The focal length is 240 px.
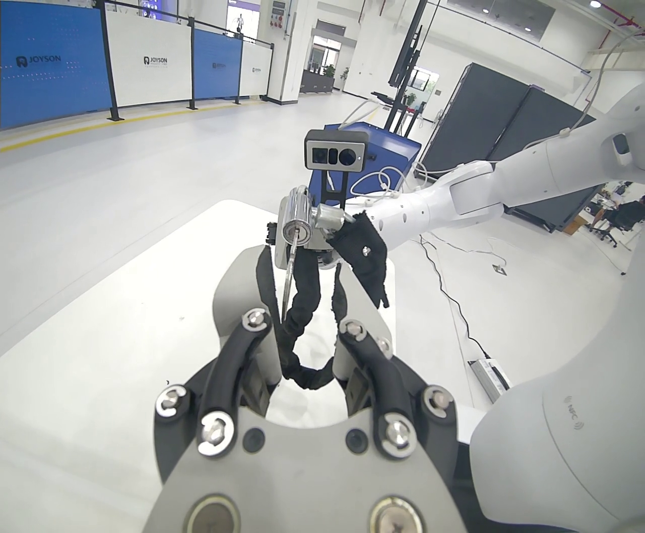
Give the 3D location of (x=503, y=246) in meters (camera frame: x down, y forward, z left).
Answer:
(-0.286, 2.786, -2.331)

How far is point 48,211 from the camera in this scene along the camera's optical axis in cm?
139.2

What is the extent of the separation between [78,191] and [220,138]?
6.290 feet

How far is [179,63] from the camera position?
10.424 feet

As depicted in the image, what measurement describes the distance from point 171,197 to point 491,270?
9.500 feet

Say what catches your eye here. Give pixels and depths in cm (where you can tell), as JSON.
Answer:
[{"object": "lock", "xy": [298, 222], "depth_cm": 14.5}, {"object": "white wall panel", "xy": [155, 61], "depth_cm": 284.7}, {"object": "blue wall panel", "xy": [37, 60]}]

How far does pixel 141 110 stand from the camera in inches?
124.38

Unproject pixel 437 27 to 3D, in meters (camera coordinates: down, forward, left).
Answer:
(-4.981, 4.522, -2.638)

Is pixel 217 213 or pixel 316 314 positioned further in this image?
pixel 217 213

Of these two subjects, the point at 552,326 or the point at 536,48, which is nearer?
the point at 552,326

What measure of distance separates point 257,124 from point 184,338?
4.302m

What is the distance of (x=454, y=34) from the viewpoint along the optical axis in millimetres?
4495

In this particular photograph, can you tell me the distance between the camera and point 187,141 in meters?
2.722

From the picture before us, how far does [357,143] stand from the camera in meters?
0.241

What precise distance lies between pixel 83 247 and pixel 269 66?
214.23 inches

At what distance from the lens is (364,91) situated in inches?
237.38

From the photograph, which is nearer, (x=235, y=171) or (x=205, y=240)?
(x=205, y=240)

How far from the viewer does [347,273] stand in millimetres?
122
